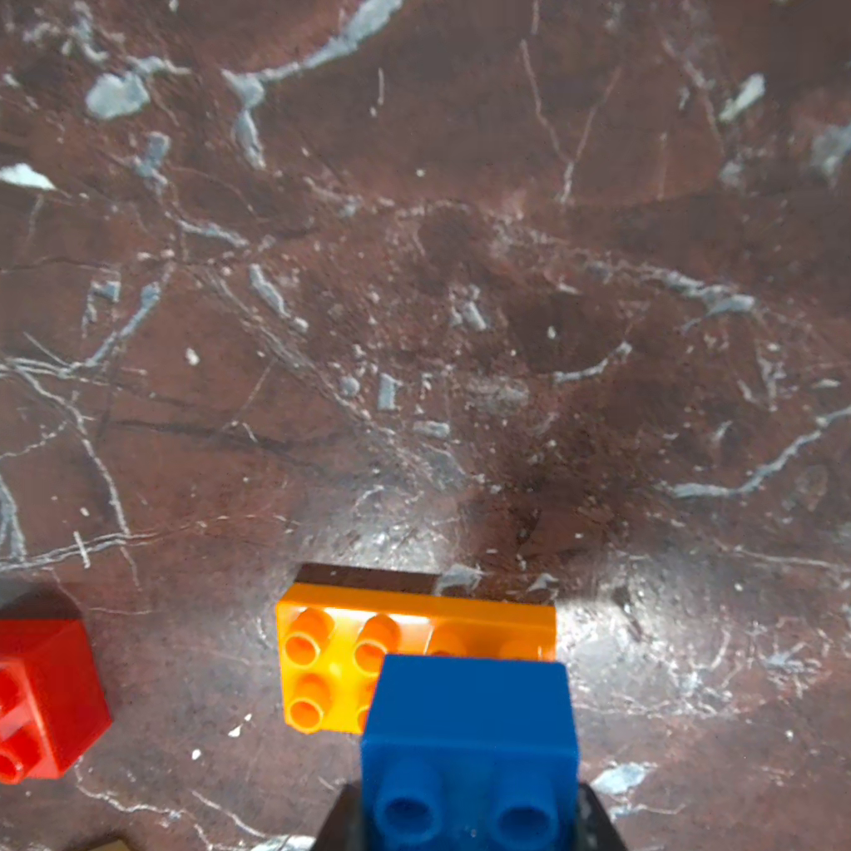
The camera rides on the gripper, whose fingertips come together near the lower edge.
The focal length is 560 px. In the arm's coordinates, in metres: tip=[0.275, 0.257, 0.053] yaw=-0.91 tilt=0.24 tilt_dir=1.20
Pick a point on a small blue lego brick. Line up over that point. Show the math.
Small blue lego brick: at (468, 746)
Where the gripper would land: (467, 810)
Gap right in the picture ≈ 0.002 m
Gap up in the picture ≈ 0.019 m
Picture right, in the arm's axes = (cos(yaw), sin(yaw)) = (cos(-0.91), sin(-0.91)) = (0.614, -0.790)
Picture up, in the arm's axes = (-sin(yaw), cos(yaw)) = (0.790, 0.614)
Move = gap right * picture right + gap up * picture up = 0.002 * (0.614, -0.790) + 0.019 * (0.790, 0.614) = (0.016, 0.010) m
New position = tip + move = (0.275, 0.257) + (0.016, 0.010) = (0.291, 0.267) m
Length of the move = sqrt(0.016^2 + 0.010^2) = 0.019 m
Lined up to begin with (within 0.02 m)? 0.019 < 0.02, so yes
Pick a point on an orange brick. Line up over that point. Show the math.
Orange brick: at (340, 629)
Where the gripper would land: (467, 810)
Gap right in the picture ≈ -0.034 m
Gap up in the picture ≈ 0.012 m
Picture right, in the arm's axes = (cos(yaw), sin(yaw)) = (cos(-0.91), sin(-0.91)) = (0.614, -0.790)
Picture up, in the arm's axes = (-sin(yaw), cos(yaw)) = (0.790, 0.614)
Move = gap right * picture right + gap up * picture up = -0.034 * (0.614, -0.790) + 0.012 * (0.790, 0.614) = (-0.011, 0.034) m
New position = tip + move = (0.275, 0.257) + (-0.011, 0.034) = (0.264, 0.291) m
Length of the move = sqrt((-0.011)^2 + 0.034^2) = 0.036 m
Lined up to begin with (within 0.02 m)? 0.036 >= 0.02, so no
